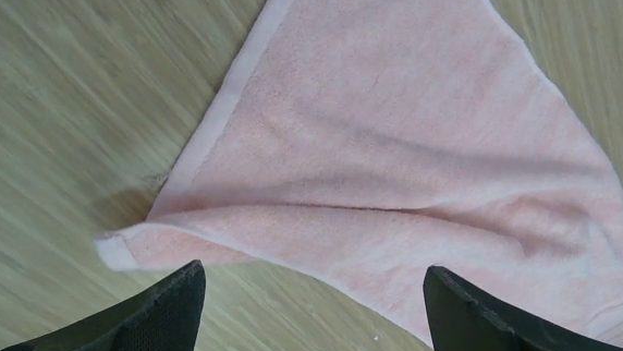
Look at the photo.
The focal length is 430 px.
[request] Question for the scene: gripper goes 8 cm ahead in its facing direction — is the towel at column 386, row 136 still beyond it? (yes/no)
[reply] Yes
